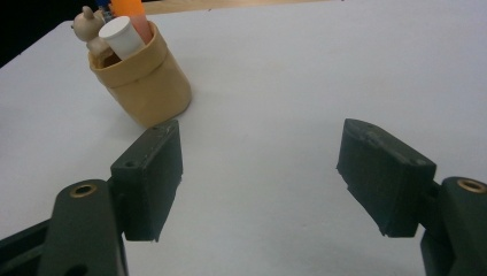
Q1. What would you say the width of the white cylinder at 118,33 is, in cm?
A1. That'd be about 2.3 centimetres.

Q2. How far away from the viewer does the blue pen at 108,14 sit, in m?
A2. 0.215 metres from the camera.

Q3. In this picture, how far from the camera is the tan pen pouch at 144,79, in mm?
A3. The camera is 212 millimetres from the tan pen pouch at 144,79.

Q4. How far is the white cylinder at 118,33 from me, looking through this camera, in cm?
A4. Estimated at 18.5 centimetres.

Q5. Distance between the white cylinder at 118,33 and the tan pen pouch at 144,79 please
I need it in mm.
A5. Around 40 millimetres, point to point.

